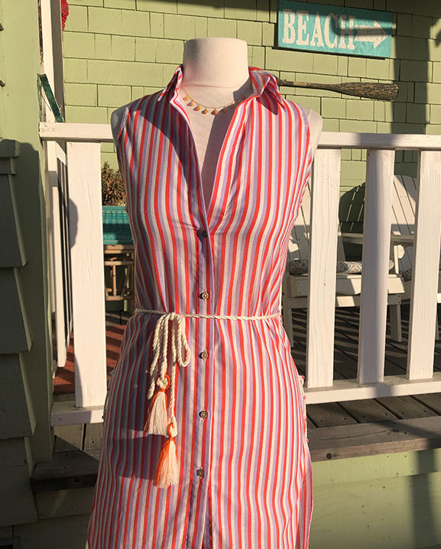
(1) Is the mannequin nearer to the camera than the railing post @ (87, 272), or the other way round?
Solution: mannequin
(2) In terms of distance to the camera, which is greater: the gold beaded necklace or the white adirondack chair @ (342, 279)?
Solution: white adirondack chair
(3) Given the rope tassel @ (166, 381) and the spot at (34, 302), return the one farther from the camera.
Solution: spot at (34, 302)
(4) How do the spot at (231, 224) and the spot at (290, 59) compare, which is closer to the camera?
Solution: spot at (231, 224)
